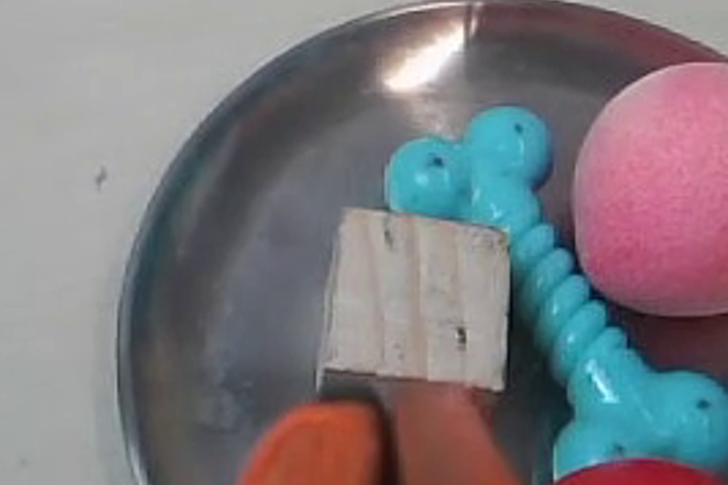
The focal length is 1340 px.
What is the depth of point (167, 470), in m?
0.376
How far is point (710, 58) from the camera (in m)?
0.488
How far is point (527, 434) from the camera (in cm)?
40.1
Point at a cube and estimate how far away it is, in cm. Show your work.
Location: (413, 303)
Opposite edges: (326, 298), (509, 301)
Apparent size = √((509 − 326)² + (301 − 298)²) = 183 px
True size ≈ 5.1 cm
Depth = focal length × true size / apparent size = 1340 × 5.1 / 183 = 37.3 cm
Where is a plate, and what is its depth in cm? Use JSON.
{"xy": [227, 262], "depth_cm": 42.0}
